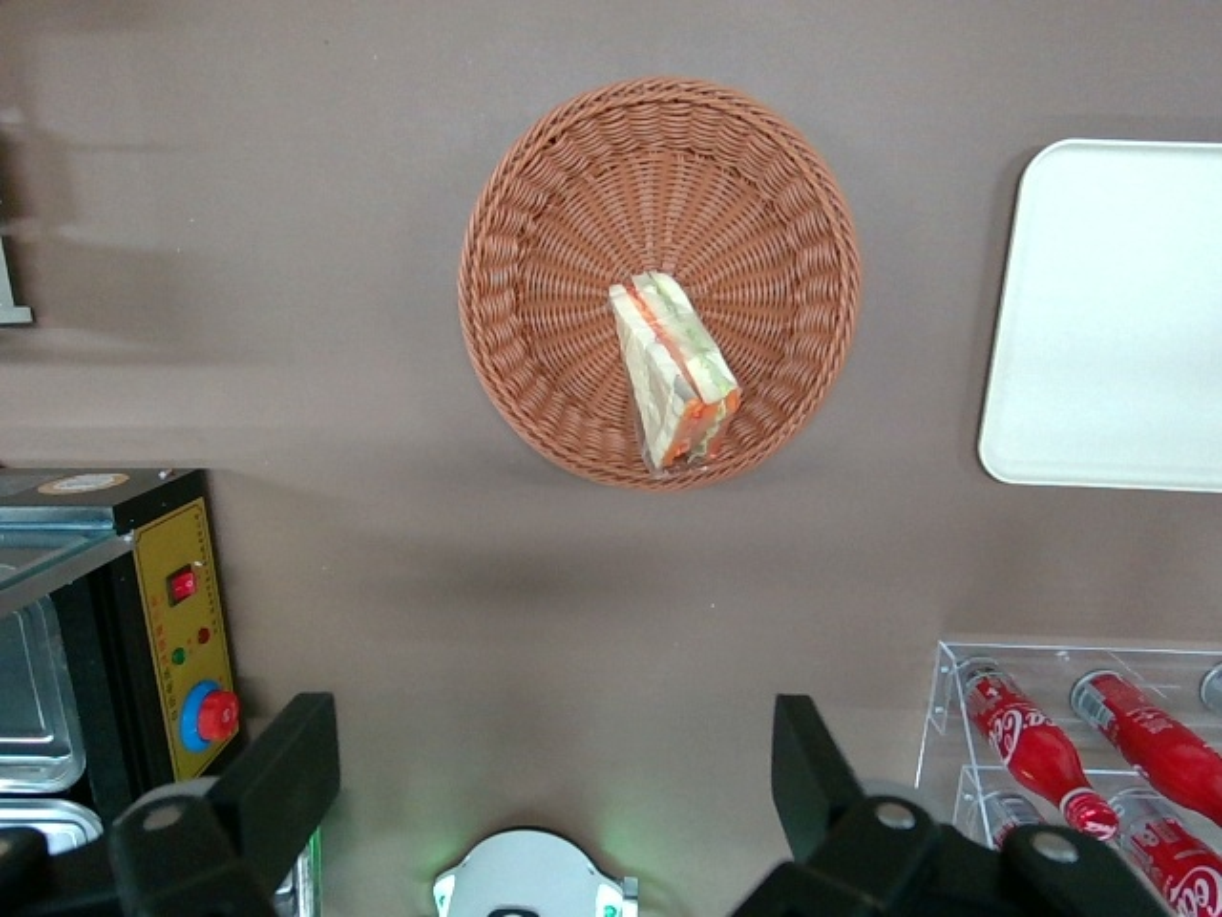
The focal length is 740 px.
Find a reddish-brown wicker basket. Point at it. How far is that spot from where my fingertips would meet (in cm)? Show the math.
Where the fingertips would meet: pixel (561, 706), depth ≈ 16.3 cm
Reddish-brown wicker basket: pixel (676, 176), depth ≈ 56.3 cm
Ahead = object depth − fingertip depth = 56.3 − 16.3 = 40.0 cm
Right of the fingertips ≈ 5.8 cm
Down from the fingertips ≈ -27.5 cm
Straight-line distance = √(ahead² + right² + down²) = √(40.0² + 5.8² + (-27.5)²) = 48.9 cm
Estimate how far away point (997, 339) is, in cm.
58.9
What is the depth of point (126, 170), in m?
0.581
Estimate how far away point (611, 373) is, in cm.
59.9
